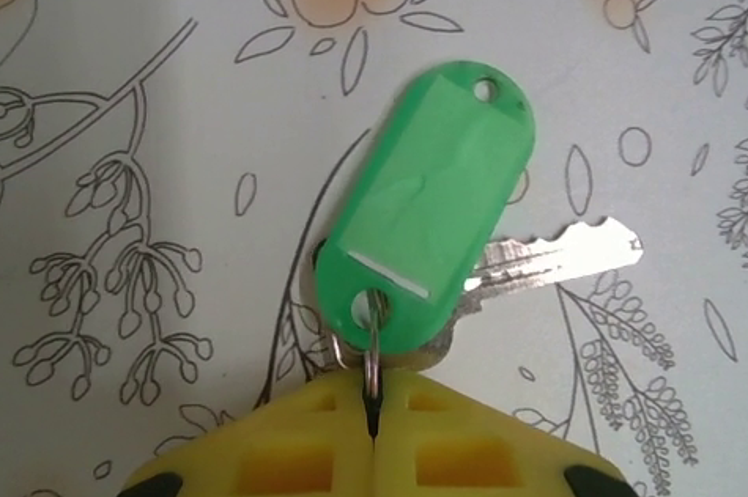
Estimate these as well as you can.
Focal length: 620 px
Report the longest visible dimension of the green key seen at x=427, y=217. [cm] It's about 4.9cm long.
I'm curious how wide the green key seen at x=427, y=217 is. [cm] About 2.3cm, judging by the image.
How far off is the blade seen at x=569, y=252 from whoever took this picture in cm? Around 10.0cm.
